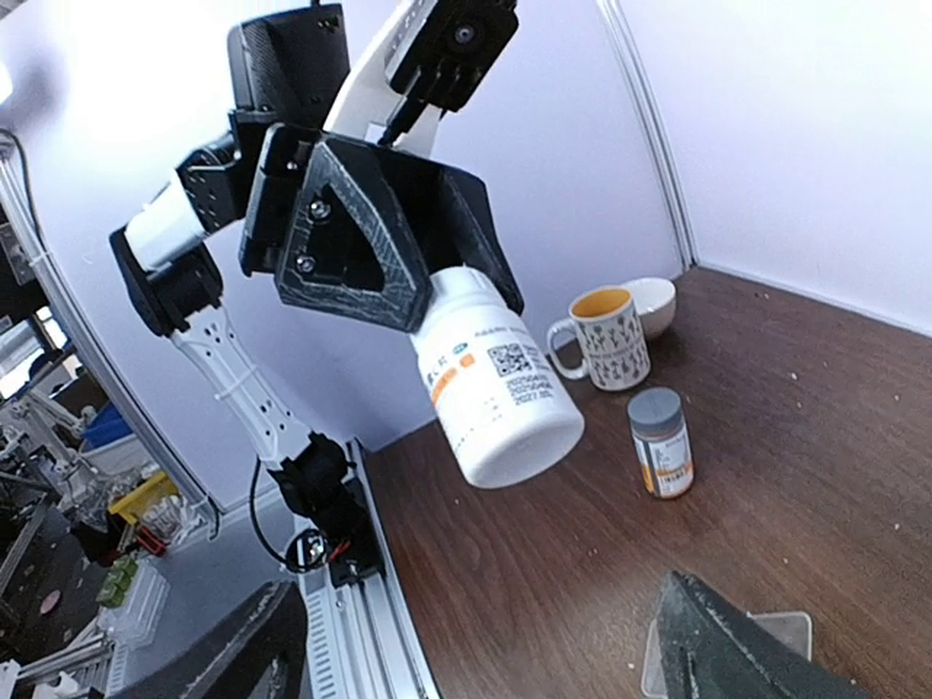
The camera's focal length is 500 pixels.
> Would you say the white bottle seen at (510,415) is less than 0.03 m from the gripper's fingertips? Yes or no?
no
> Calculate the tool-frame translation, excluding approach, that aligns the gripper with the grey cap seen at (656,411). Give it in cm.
right 16.5 cm, down 14.1 cm
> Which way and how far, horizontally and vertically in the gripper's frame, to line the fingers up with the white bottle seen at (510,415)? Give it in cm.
right 0.7 cm, up 2.9 cm
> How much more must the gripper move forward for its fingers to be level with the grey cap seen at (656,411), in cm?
30.9 cm
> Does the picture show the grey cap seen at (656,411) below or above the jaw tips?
above
